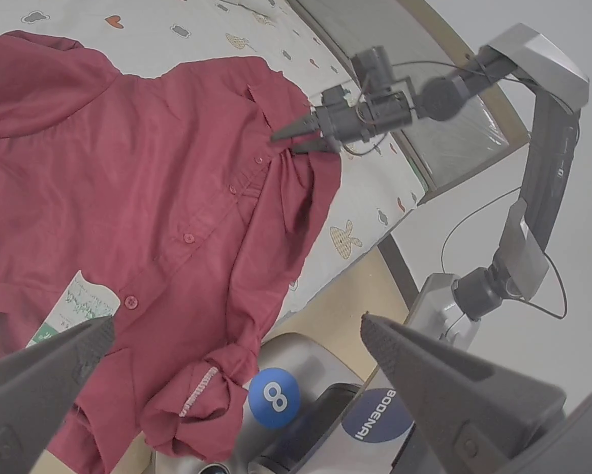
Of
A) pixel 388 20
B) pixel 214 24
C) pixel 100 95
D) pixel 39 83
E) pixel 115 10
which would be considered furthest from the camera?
pixel 388 20

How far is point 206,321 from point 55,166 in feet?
0.72

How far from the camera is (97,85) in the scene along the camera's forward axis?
8.06 inches

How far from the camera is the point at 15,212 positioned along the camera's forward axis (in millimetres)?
148

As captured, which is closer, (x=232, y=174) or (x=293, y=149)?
(x=232, y=174)

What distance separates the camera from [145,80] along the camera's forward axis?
0.954ft

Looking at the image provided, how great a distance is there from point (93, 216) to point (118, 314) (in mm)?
97

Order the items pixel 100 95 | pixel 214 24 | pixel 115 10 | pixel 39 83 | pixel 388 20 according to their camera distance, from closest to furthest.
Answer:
1. pixel 39 83
2. pixel 100 95
3. pixel 115 10
4. pixel 214 24
5. pixel 388 20

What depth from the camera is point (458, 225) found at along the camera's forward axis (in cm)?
108.3

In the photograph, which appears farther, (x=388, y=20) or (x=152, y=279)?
(x=388, y=20)

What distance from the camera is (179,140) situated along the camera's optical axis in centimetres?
29.9

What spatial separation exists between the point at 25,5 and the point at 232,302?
1.839 ft

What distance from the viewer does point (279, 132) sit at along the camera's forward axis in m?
0.39

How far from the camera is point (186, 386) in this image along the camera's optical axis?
0.21m

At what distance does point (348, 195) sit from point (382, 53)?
0.28 m

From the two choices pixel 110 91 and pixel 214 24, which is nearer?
pixel 110 91

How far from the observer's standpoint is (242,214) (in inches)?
12.88

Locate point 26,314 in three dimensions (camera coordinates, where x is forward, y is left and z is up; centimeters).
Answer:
(13.9, 20.4, -7.4)

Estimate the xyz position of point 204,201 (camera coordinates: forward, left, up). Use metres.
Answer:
(0.297, 0.108, 0.041)

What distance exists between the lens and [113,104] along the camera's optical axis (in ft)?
0.77

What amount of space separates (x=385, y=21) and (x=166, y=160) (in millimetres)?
1042

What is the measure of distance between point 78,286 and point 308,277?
0.29 meters

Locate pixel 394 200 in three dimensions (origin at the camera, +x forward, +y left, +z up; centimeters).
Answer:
(70.4, -26.4, 9.0)
